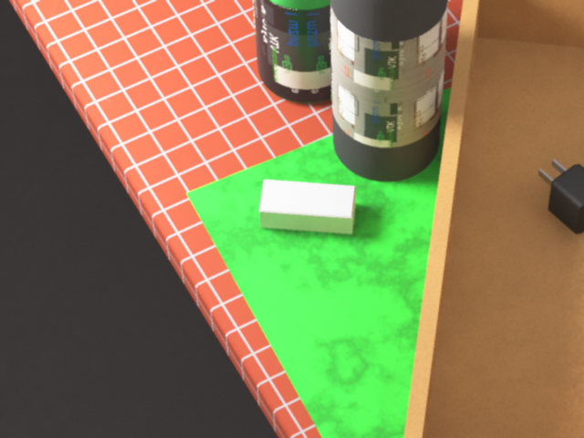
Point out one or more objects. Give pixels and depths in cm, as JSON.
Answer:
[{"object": "block", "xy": [307, 206], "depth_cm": 127.0}]

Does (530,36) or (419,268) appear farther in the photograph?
(530,36)

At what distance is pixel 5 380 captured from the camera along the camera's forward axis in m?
2.047

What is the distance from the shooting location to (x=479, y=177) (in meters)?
1.302

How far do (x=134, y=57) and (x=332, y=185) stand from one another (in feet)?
0.656

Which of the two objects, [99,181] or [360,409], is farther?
[99,181]

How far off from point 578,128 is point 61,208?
3.207 feet

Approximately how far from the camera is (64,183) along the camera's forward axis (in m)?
2.198

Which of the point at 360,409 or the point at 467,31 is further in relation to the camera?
the point at 467,31

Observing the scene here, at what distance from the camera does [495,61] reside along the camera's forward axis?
1.362m

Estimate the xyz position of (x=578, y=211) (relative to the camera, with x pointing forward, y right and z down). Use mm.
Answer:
(1247, 191, -5)

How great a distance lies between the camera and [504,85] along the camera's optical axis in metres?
1.349

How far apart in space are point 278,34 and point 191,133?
103 mm

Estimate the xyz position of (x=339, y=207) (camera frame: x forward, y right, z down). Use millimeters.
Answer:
(1268, 33, -8)

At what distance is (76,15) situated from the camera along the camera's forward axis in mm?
1405

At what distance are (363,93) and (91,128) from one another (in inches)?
9.27

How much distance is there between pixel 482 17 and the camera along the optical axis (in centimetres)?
135.7

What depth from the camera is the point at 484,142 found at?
1319 mm
